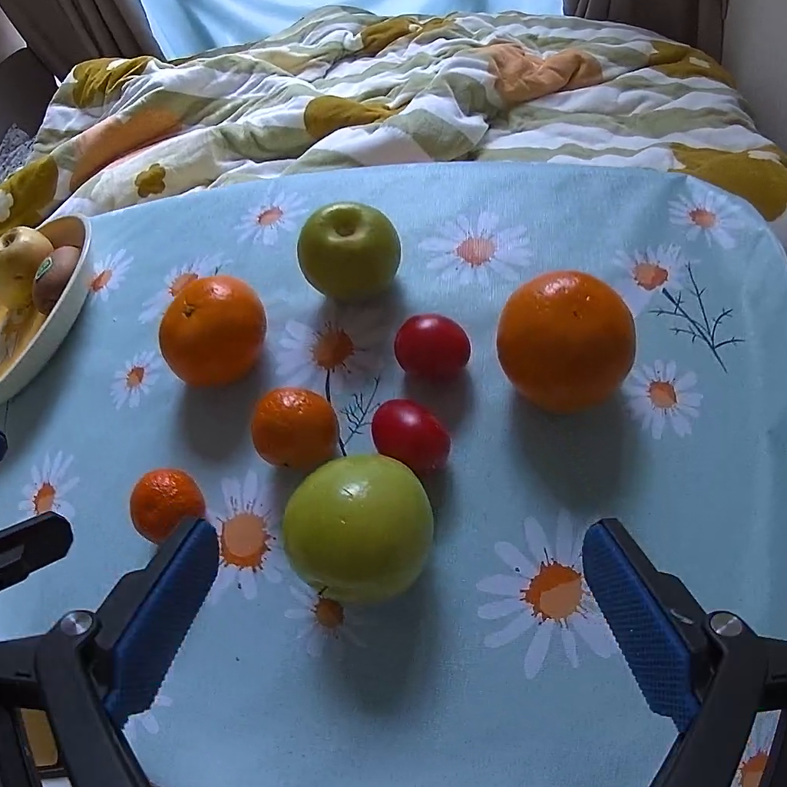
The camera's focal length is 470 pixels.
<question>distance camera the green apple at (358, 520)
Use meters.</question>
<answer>0.143 meters</answer>
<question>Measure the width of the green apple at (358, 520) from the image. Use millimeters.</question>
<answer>50 millimeters</answer>
